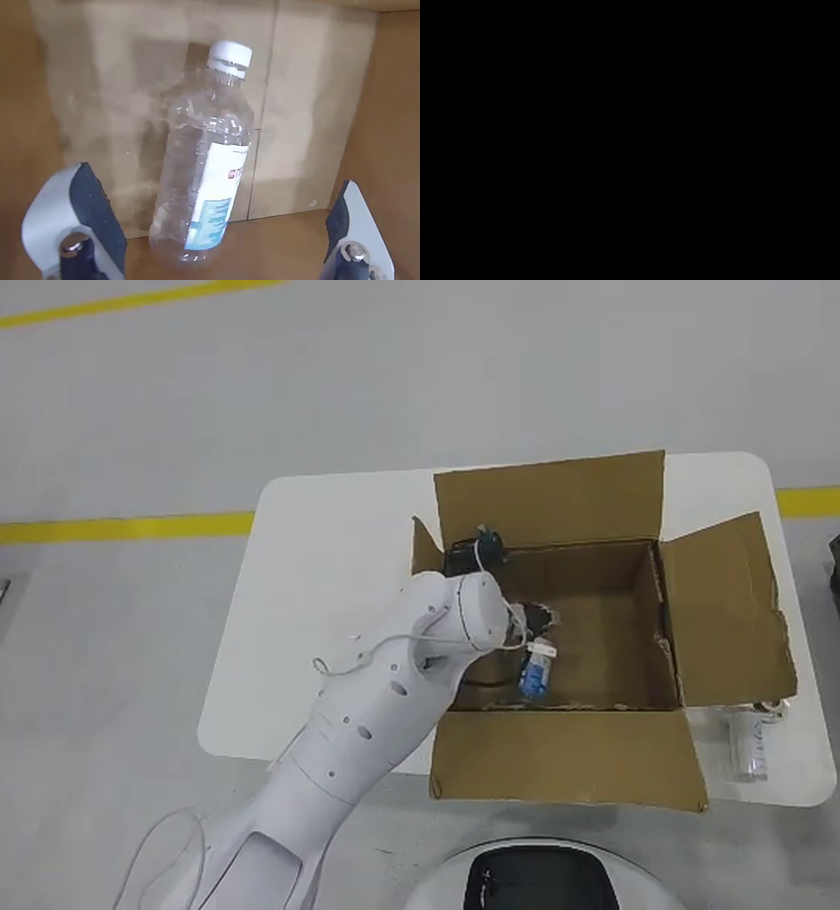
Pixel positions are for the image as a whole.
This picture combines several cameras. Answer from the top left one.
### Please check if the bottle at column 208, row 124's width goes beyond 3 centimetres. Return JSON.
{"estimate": true}

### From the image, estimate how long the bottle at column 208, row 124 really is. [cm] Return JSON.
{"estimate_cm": 16.7}

